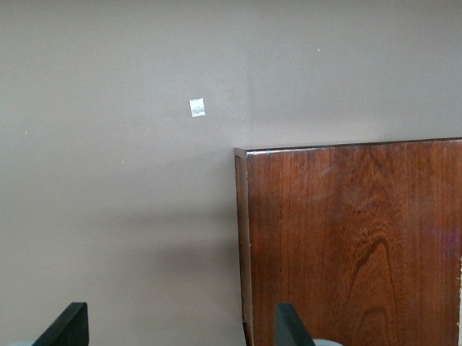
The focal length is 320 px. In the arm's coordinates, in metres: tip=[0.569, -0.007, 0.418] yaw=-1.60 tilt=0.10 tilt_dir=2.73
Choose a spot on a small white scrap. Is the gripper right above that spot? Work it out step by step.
Small white scrap: at (197, 104)
Going straight down, the gripper lands at: (205, 187)
Gap right in the picture ≈ -0.011 m
Gap up in the picture ≈ 0.147 m
Picture right, in the arm's axes = (cos(yaw), sin(yaw)) = (cos(-1.60), sin(-1.60)) = (-0.029, -1.000)
Picture up, in the arm's axes = (-sin(yaw), cos(yaw)) = (1.000, -0.029)
Move = gap right × picture right + gap up × picture up = -0.011 × (-0.029, -1.000) + 0.147 × (1.000, -0.029) = (0.147, 0.007) m
Target = tip + move = (0.569, -0.007) + (0.147, 0.007) = (0.716, 0.000) m
Length of the move = √(0.147² + 0.007²) = 0.147 m
Lined up (within 0.02 m)? 0.147 ≥ 0.02, so no
